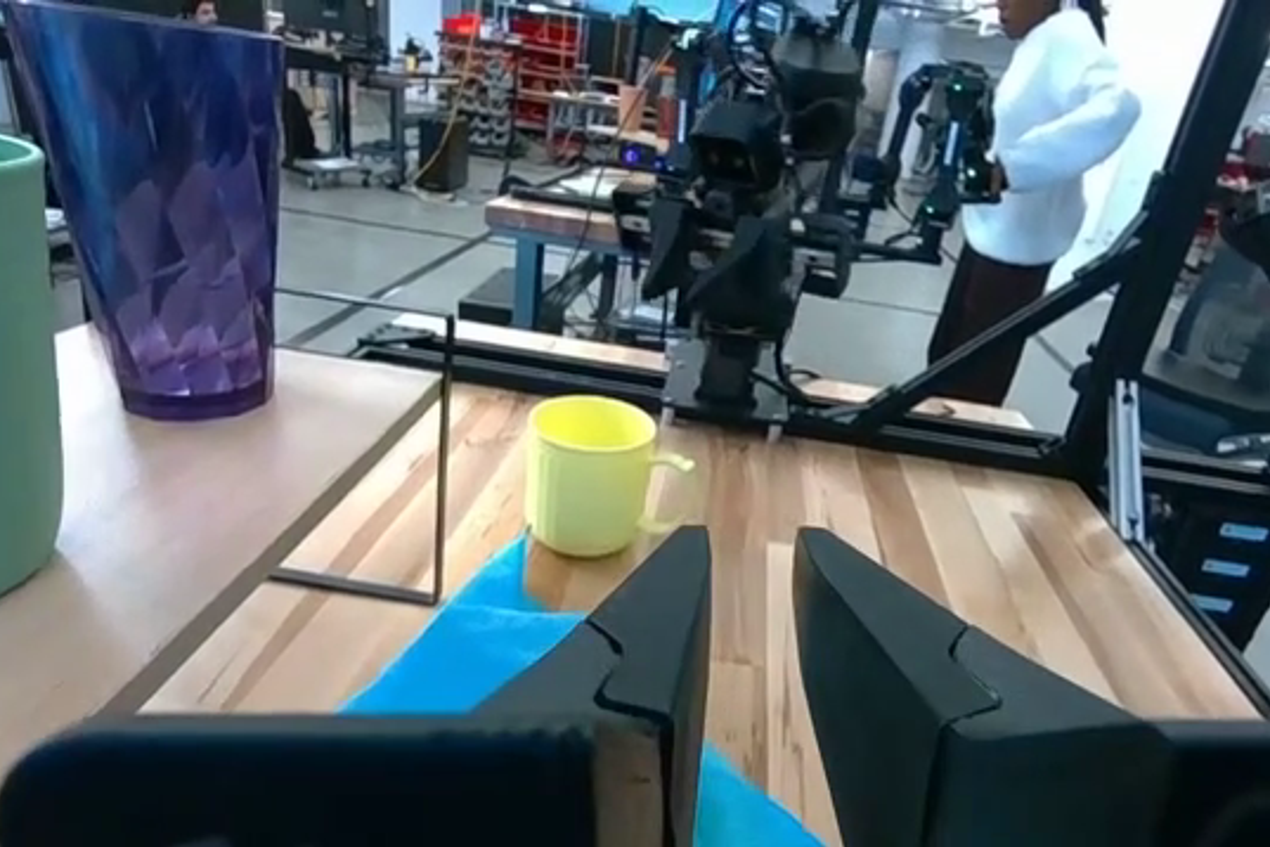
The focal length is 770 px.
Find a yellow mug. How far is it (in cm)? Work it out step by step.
Position in the image: (575, 521)
Endpoints: (605, 553), (612, 402)
Size in pixels = √((612 − 605)² + (553 − 402)²) = 151 px
True size ≈ 10.7 cm
Depth = focal length × true size ÷ size in pixels = 770 × 10.7 ÷ 151 = 54.6 cm
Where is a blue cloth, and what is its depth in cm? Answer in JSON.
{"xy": [490, 635], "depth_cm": 35.9}
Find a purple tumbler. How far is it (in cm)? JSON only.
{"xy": [154, 91], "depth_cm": 27.1}
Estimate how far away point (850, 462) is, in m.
0.74
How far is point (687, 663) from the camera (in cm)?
6.9
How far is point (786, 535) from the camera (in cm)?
59.9
